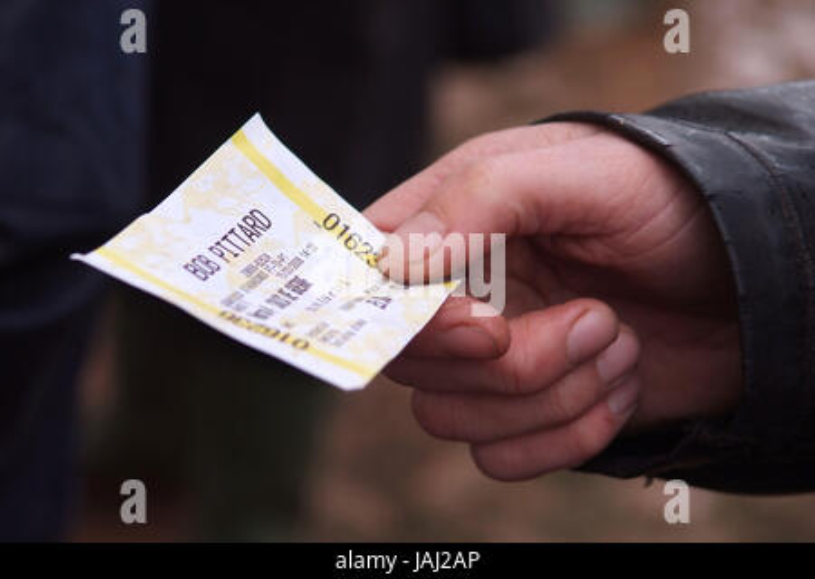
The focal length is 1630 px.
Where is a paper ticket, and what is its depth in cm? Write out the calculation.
Pixel: (272, 263)
Endpoints: (156, 208), (417, 332)
Size in the image = sqrt((417 - 156)^2 + (332 - 208)^2) = 289 px
Real size: about 7.8 cm
Distance = focal length * real size / size in the image = 1630 * 7.8 / 289 = 44.0 cm
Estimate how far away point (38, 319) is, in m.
0.52
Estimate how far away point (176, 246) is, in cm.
43.5
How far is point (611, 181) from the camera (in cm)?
46.9
